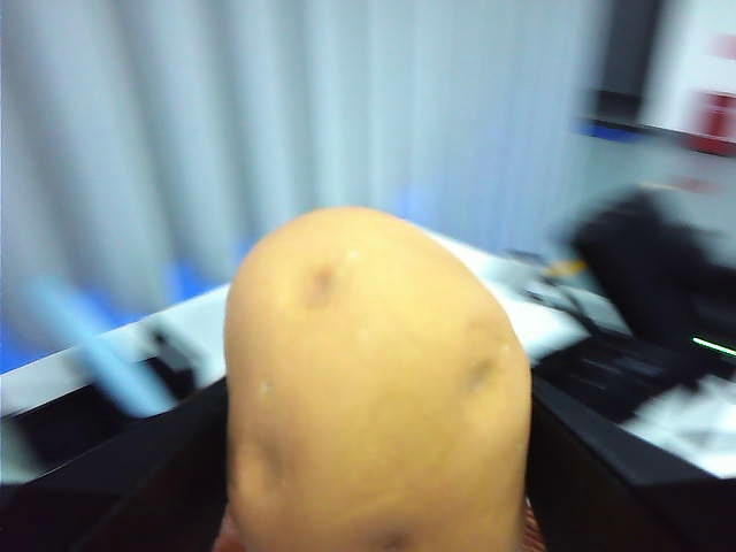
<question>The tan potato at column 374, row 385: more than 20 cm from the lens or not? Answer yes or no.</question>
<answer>No</answer>
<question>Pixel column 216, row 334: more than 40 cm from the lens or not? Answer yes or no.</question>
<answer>Yes</answer>
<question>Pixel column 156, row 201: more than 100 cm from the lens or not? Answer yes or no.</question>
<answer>No</answer>
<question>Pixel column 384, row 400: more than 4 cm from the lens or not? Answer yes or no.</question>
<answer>Yes</answer>
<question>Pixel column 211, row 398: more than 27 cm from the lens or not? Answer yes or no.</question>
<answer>No</answer>
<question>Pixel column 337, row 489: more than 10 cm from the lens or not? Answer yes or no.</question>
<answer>No</answer>
